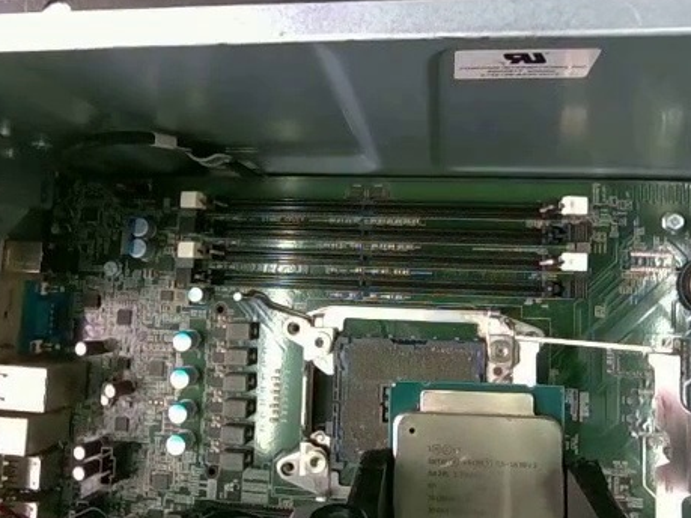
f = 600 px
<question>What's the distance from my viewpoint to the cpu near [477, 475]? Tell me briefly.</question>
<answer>About 14.0cm from the camera.</answer>
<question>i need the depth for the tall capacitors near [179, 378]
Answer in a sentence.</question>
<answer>I'd say 24.6cm.</answer>
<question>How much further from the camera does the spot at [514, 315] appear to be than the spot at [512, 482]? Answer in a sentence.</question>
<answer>The spot at [514, 315] is 9.3cm farther back.</answer>
